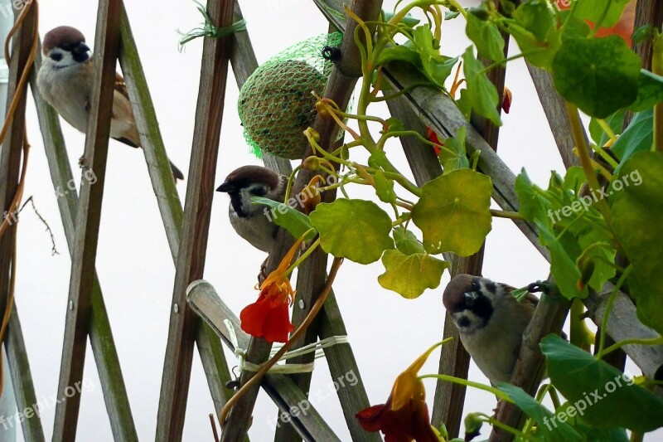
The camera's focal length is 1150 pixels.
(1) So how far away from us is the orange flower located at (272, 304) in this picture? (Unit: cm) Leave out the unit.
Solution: 64.4
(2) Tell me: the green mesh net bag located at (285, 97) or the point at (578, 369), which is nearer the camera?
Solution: point at (578, 369)
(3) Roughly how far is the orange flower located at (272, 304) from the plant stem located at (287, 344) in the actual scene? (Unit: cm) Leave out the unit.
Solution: 10.4
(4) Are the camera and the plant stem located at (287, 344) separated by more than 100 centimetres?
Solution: no
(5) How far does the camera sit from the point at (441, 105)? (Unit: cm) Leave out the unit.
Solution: 65.8
